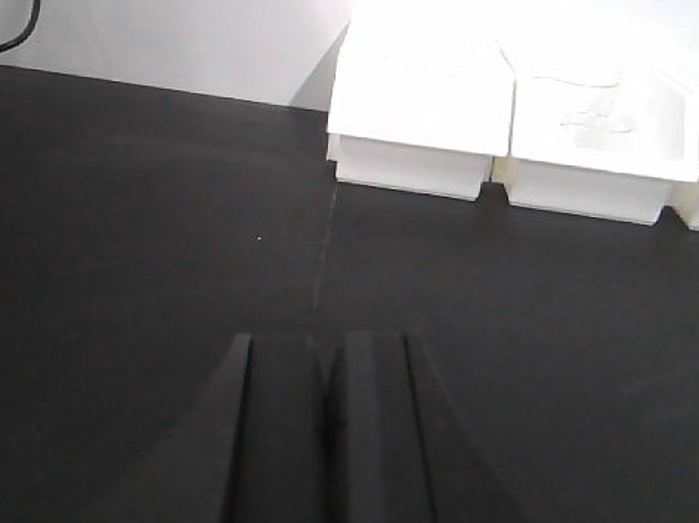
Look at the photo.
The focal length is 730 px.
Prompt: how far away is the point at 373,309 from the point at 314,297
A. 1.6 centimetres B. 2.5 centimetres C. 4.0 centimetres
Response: C.

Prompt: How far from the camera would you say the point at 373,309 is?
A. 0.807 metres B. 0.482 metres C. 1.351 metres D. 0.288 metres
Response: B.

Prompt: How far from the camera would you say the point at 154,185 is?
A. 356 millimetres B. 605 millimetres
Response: B.

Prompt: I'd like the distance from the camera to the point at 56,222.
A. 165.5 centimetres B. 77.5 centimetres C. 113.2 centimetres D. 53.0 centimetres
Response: D.

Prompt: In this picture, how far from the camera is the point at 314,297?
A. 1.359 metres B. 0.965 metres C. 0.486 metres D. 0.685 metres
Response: C.

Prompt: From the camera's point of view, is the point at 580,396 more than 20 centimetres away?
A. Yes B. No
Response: A.

